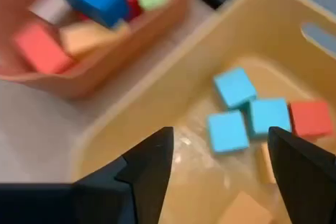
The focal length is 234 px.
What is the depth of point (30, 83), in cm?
16.9
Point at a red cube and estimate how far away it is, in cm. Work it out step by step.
Pixel: (310, 118)
Opposite edges: (307, 100), (316, 139)
Span in pixels = √((316 - 307)² + (139 - 100)²) = 40 px
Actual span ≈ 3.2 cm
Depth = focal length · actual span / span in pixels = 234 · 3.2 / 40 = 18.7 cm
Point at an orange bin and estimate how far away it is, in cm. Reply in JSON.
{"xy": [76, 29], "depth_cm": 22.4}
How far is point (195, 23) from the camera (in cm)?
26.3
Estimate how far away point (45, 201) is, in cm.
3.7
